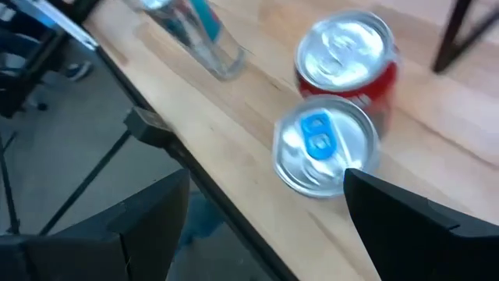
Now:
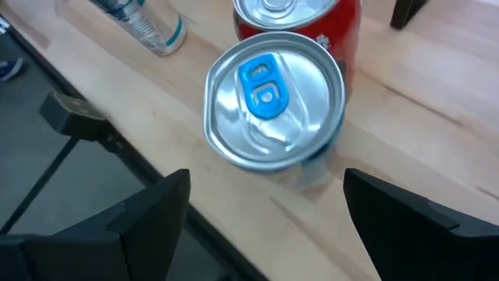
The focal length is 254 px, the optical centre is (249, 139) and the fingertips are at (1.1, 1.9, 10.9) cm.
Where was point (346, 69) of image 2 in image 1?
[384, 117]
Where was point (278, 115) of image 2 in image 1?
[328, 157]
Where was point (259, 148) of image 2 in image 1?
[312, 179]
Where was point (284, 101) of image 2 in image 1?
[333, 148]
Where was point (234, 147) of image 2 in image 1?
[293, 176]
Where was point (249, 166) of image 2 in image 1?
[305, 192]
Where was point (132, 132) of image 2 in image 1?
[192, 143]
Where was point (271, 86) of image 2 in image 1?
[324, 136]
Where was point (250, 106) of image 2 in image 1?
[308, 149]
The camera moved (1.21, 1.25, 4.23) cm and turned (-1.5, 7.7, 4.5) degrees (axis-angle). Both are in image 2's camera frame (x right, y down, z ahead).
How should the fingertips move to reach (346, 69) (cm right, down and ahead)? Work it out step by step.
Match in image 1: (384, 117)
Lens distortion: small
With the camera's turn undone = (384, 117) rotated by (1.5, -7.7, -4.5) degrees = (341, 103)
Disparity in y = 103 - 69 = 34 px
Pixels from centre = 103 - 139 = -36 px
Depth = (focal length * move down - pixels from centre * move ahead) / disparity = (254 * 1.25 - (-36) * 4.23) / 34 = (317.5 - (-152.28)) / 34 = 469.78 / 34 = 13.8 cm
Right of the camera = (x - centre x) * depth / focal length = (346 - 249) * 13.8 / 254 = 5.3 cm
Down from the camera = (y - centre y) * depth / focal length = (69 - 139) * 13.8 / 254 = -3.8 cm
Offset = (right, down, depth) - fingertips = (5.3, -3.8, 13.8) - (1.1, 1.9, 10.9) = (4.2, -5.7, 2.9) cm
Would the fingertips close on that exact spot? no
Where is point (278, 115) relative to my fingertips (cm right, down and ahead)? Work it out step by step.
Match in image 1: (328, 157)
Lens distortion: small
With the camera's turn undone = (328, 157) rotated by (1.5, -7.7, -4.5) degrees = (293, 145)
Disparity in y = 145 - 115 = 30 px
Pixels from centre = 145 - 139 = 6 px
Depth = (focal length * move down - pixels from centre * move ahead) / disparity = (254 * 1.25 - 6 * 4.23) / 30 = (317.5 - 25.38) / 30 = 292.12 / 30 = 9.7 cm
Right of the camera = (x - centre x) * depth / focal length = (278 - 249) * 9.7 / 254 = 1.1 cm
Down from the camera = (y - centre y) * depth / focal length = (115 - 139) * 9.7 / 254 = -0.9 cm
Offset = (right, down, depth) - fingertips = (1.1, -0.9, 9.7) - (1.1, 1.9, 10.9) = (0.0, -2.8, -1.2) cm
Would the fingertips close on that exact spot? no
